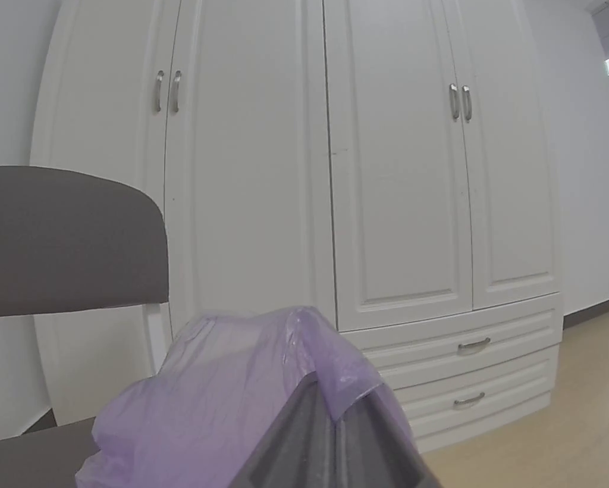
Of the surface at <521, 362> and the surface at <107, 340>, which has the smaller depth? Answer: the surface at <107, 340>
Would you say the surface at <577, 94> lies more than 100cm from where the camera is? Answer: yes
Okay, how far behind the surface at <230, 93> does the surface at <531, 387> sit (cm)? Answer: 14.2cm
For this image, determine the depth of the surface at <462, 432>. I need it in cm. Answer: 82.2cm
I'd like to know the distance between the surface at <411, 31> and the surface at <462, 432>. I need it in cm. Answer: 124.2cm
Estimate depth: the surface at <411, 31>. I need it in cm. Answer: 73.9cm
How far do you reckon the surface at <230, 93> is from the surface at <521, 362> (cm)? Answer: 116.3cm
